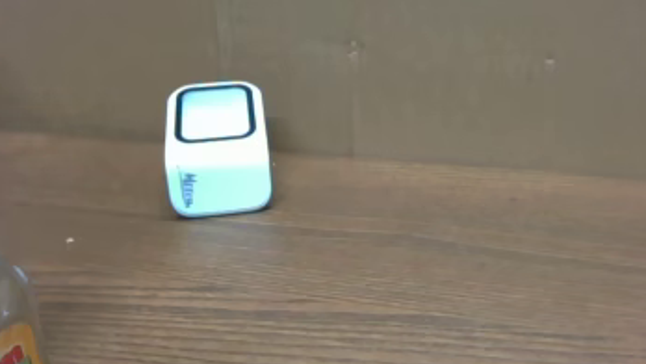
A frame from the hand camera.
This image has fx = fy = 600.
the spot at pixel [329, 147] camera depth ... 663 millimeters.
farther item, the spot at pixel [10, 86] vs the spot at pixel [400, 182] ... The spot at pixel [10, 86].
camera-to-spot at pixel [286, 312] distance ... 417 millimeters.
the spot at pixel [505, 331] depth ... 385 millimeters.
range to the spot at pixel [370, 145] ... 647 millimeters.
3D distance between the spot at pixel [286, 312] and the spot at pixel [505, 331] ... 147 millimeters.
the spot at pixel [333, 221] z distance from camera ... 528 millimeters.
